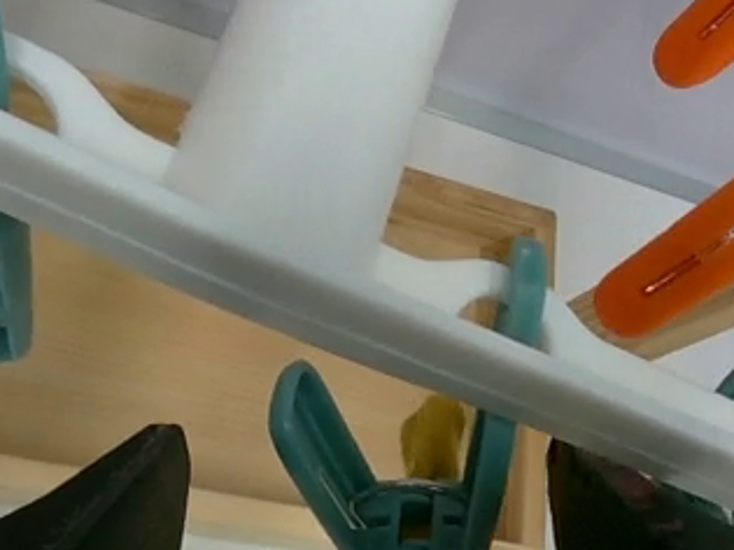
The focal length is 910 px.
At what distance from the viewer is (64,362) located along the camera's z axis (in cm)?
49.8

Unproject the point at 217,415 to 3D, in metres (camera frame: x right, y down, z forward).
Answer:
(-0.086, 0.081, 0.520)

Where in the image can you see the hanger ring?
[61, 164]

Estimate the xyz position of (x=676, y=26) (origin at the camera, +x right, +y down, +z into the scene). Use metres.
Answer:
(0.067, -0.054, 0.202)

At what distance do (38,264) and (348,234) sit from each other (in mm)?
462

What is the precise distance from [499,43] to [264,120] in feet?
1.91

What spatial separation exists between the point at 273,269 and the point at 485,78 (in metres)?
0.62

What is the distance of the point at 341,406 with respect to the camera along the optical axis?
0.55 metres

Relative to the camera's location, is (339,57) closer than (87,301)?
Yes

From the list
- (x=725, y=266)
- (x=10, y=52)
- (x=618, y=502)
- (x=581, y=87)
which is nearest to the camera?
(x=10, y=52)

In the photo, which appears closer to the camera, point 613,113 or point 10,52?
point 10,52

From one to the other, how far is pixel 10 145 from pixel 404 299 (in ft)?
0.13

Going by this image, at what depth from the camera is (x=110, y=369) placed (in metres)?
0.51

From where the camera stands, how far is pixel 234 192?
0.283 ft

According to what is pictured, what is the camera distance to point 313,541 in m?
0.51

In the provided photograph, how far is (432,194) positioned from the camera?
0.58 m

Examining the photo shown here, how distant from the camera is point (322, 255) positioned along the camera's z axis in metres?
0.09

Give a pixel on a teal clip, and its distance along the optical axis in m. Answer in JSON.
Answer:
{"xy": [394, 497], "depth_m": 0.128}

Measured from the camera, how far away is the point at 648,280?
169 mm
